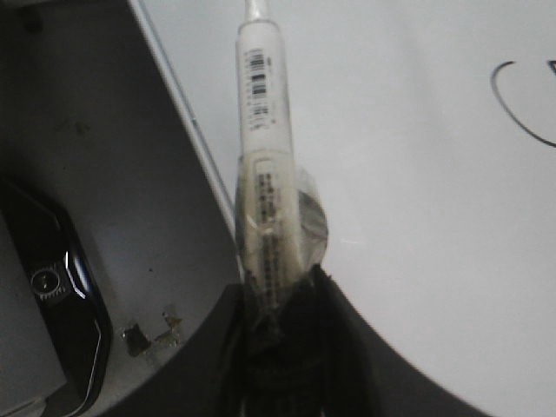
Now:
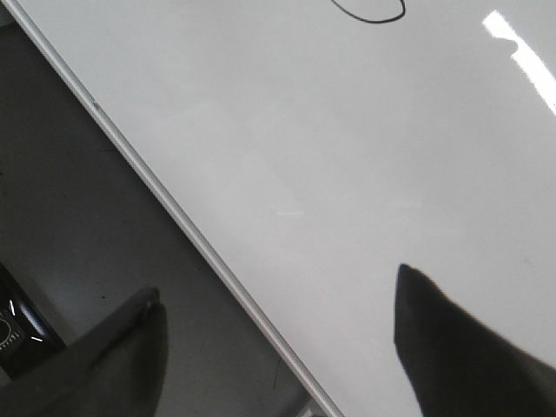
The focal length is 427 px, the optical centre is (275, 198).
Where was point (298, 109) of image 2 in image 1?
[418, 205]
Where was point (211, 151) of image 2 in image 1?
hidden
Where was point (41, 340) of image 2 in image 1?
[84, 297]
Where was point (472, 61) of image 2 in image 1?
out of view
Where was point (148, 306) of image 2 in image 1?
on the gripper
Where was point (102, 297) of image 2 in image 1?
[149, 269]
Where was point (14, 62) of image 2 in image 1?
[129, 19]
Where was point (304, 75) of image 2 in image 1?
[439, 171]
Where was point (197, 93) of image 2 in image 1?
[306, 145]
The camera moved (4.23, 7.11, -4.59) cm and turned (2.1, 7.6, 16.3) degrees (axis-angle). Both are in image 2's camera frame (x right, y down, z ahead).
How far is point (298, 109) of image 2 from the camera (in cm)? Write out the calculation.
Match in image 1: (418, 205)
Lens distortion: small
With the camera's turn undone = (418, 205) rotated by (-2.1, -7.6, -16.3) degrees = (357, 189)
Disparity in y = 189 − 109 = 80 px
Pixels from centre = 189 − 198 = -9 px
Depth = (focal length × move down − pixels from centre × move ahead) / disparity = (427 × 7.11 − (-9) × (-4.59)) / 80 = (3035.97 − 41.31) / 80 = 2994.66 / 80 = 37.4 cm
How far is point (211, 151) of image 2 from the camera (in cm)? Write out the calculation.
Match in image 1: hidden, so can't triangulate
Estimated depth ≈ 43.0 cm
